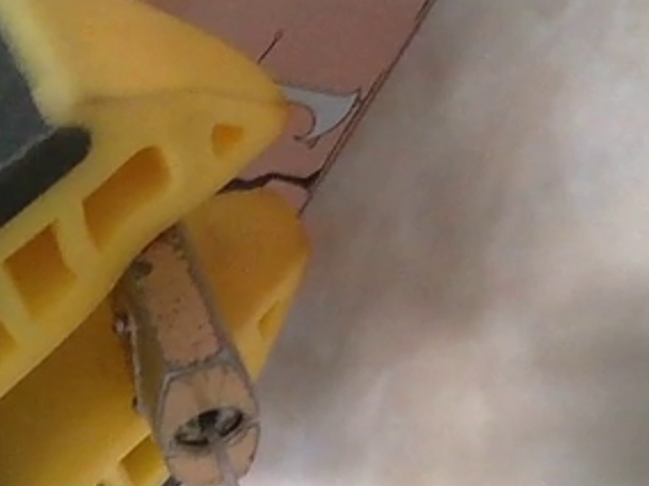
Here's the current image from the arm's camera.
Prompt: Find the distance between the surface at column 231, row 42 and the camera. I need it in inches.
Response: ~5.9 in

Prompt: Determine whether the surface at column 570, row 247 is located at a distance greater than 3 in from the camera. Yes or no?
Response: Yes

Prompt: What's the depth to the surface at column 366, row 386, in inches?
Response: ~6.4 in

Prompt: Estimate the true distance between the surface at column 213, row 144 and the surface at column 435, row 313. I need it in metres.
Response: ~0.058 m

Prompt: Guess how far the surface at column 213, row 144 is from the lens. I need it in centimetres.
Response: ~10.6 cm

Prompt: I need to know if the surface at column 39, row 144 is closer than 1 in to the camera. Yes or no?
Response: No

